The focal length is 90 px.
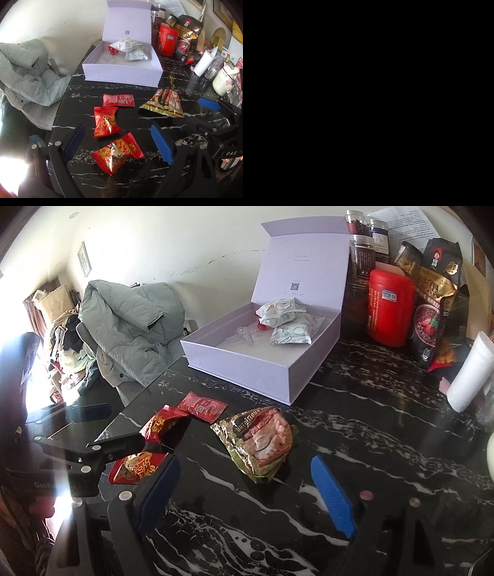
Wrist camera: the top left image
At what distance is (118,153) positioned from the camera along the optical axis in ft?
0.437

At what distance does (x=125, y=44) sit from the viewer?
11.56 inches

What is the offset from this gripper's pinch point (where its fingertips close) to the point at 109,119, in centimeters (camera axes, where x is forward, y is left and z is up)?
(4.2, 1.7, -0.6)

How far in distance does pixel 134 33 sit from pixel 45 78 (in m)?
0.718

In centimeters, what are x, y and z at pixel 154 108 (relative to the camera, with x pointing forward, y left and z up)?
(19.2, -7.7, -2.5)

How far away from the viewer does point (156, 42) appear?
402 mm

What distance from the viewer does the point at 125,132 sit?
0.597 feet

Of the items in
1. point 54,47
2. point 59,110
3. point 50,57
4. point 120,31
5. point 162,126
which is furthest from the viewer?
point 50,57

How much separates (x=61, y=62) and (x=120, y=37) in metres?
0.603

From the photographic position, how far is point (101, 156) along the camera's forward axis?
140 mm

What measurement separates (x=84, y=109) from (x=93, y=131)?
6.1 centimetres

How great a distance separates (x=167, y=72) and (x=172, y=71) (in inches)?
1.38

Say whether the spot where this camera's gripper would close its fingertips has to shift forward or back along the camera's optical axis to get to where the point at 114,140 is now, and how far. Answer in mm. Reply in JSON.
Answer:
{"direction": "forward", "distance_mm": 26}

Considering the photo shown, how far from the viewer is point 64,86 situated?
586 millimetres

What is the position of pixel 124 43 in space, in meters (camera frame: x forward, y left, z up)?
(0.294, -0.023, 0.193)

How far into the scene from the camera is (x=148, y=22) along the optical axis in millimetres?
327

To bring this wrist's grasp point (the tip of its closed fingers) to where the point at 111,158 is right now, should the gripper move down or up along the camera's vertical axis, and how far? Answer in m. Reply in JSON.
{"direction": "down", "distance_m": 0.062}

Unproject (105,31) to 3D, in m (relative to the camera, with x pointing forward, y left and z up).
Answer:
(0.357, 0.059, 0.312)

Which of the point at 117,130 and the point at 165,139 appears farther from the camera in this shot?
the point at 117,130

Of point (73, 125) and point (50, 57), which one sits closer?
point (73, 125)

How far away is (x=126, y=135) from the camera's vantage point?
170 millimetres

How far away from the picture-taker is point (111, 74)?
0.823ft

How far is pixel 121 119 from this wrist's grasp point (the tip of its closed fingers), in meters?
0.072

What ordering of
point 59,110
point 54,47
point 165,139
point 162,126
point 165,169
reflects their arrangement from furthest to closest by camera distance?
point 54,47 > point 59,110 > point 162,126 > point 165,169 > point 165,139

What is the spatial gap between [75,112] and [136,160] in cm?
17.3

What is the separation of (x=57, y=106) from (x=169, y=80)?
0.651 metres

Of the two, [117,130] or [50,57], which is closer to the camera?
[117,130]
